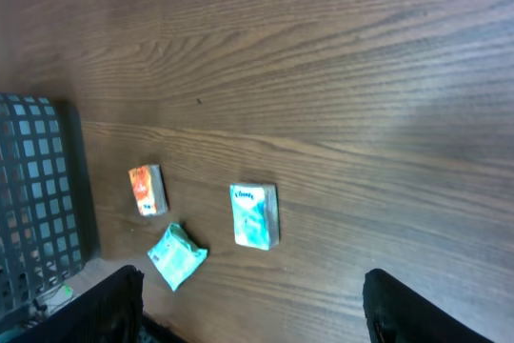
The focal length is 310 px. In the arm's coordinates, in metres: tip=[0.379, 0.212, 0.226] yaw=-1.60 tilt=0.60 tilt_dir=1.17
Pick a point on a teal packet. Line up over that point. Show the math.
Teal packet: pixel (175, 255)
Where the gripper would land: (396, 162)
Offset right in the picture ≈ -0.288 m
Offset up in the picture ≈ -0.171 m
Picture right, in the arm's axes = (cos(yaw), sin(yaw)) = (cos(-1.60), sin(-1.60)) = (-0.029, -1.000)
Picture up, in the arm's axes = (-sin(yaw), cos(yaw)) = (1.000, -0.029)
Move = offset right × picture right + offset up × picture up = -0.288 × (-0.029, -1.000) + (-0.171) × (1.000, -0.029) = (-0.163, 0.293) m
New position = tip + move = (0.379, 0.212) + (-0.163, 0.293) = (0.216, 0.505) m
Length of the move = √((-0.163)² + 0.293²) = 0.335 m
Lined up before the move (within 0.02 m)? 0.335 ≥ 0.02, so no
